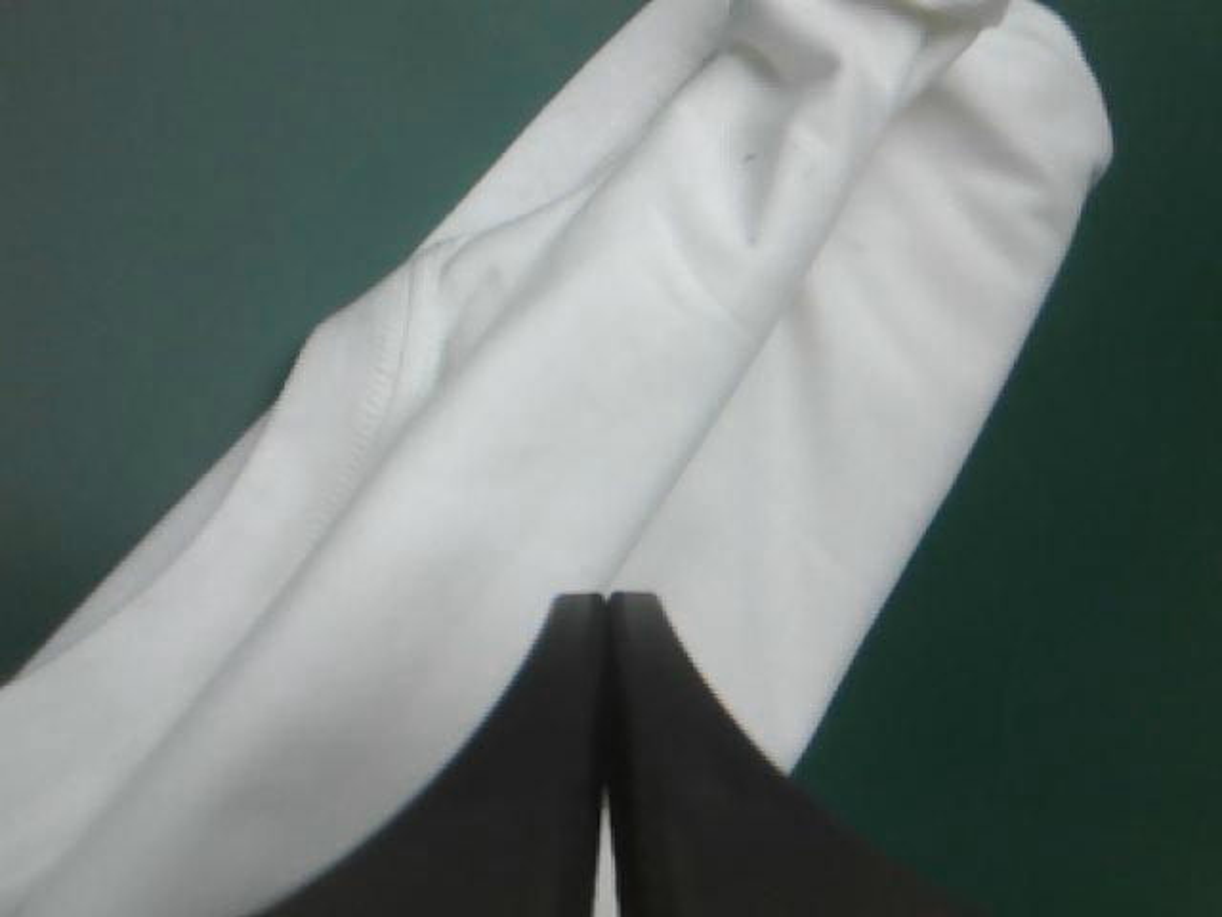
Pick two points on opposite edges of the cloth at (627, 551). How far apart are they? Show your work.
Physical span: about 14.8 cm
Edge pixels: (348, 308), (819, 718)
Apparent span = sqrt((819 - 348)^2 + (718 - 308)^2) = 624 px
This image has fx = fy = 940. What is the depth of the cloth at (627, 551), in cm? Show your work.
Distance from the camera = focal length * physical span / apparent span = 940 * 14.8 / 624 = 22.3 cm
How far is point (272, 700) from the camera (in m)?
0.171
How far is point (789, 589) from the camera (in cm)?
23.5
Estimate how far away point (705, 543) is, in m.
0.228
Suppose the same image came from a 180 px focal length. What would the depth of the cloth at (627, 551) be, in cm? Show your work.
Distance from the camera = focal length * physical span / apparent span = 180 * 14.8 / 624 = 4.3 cm
